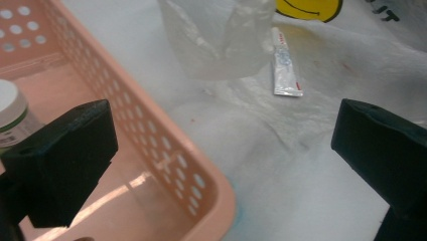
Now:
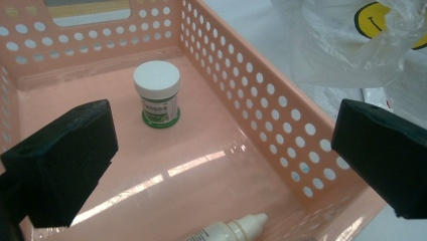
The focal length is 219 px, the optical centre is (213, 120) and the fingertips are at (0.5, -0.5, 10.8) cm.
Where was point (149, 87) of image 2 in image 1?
out of view
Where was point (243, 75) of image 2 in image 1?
[116, 95]
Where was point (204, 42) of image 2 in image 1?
[76, 51]
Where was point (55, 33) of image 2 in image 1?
out of view
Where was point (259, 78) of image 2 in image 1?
[127, 100]
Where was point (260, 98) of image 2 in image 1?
[137, 123]
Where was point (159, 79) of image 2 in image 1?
out of view
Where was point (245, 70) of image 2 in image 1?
[115, 89]
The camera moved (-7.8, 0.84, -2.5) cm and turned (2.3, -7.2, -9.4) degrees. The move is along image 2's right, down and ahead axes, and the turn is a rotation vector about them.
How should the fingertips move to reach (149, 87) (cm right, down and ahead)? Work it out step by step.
Same point in image 1: out of view, so can't triangulate
Depth ≈ 18.1 cm
Right of the camera = (x − centre x) × depth ÷ focal length = (149 − 213) × 18.1 ÷ 219 = -5.3 cm
Down from the camera = (y − centre y) × depth ÷ focal length = (87 − 120) × 18.1 ÷ 219 = -2.7 cm
Offset = (right, down, depth) − fingertips = (-5.3, -2.7, 18.1) − (0.5, -0.5, 10.8) = (-5.8, -2.2, 7.3) cm
Between the fingers? no
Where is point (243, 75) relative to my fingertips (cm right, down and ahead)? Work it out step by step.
Same point in image 1: (116, 95)
Lens distortion: small
Without the rotation = (116, 95) rotated by (-2.3, 7.2, 9.4) degrees = (152, 92)
Disparity in x = 152 − 243 = -91 px
Pixels from centre = 152 − 213 = -61 px
Depth = (focal length × move right − pixels from centre × move ahead) ÷ disparity = (219 × (-7.8) − (-61) × (-2.5)) ÷ (-91) = (-1708.2 − 152.5) ÷ (-91) = -1860.7 ÷ (-91) = 20.4 cm
Right of the camera = (x − centre x) × depth ÷ focal length = (243 − 213) × 20.4 ÷ 219 = 2.8 cm
Down from the camera = (y − centre y) × depth ÷ focal length = (75 − 120) × 20.4 ÷ 219 = -4.2 cm
Offset = (right, down, depth) − fingertips = (2.8, -4.2, 20.4) − (0.5, -0.5, 10.8) = (2.3, -3.7, 9.6) cm
Between the fingers? no
